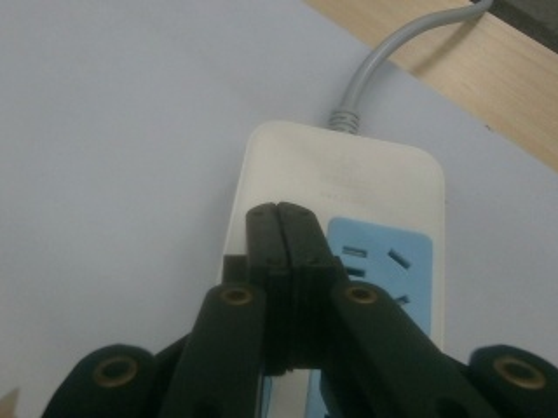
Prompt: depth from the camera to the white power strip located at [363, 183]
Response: The estimated depth of the white power strip located at [363, 183] from the camera is 0.14 meters.

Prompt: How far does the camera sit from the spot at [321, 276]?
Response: The spot at [321, 276] sits 0.08 meters from the camera.

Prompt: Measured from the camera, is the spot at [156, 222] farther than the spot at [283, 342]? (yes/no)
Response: yes

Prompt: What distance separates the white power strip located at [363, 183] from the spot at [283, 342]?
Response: The straight-line distance between the white power strip located at [363, 183] and the spot at [283, 342] is 0.07 meters.

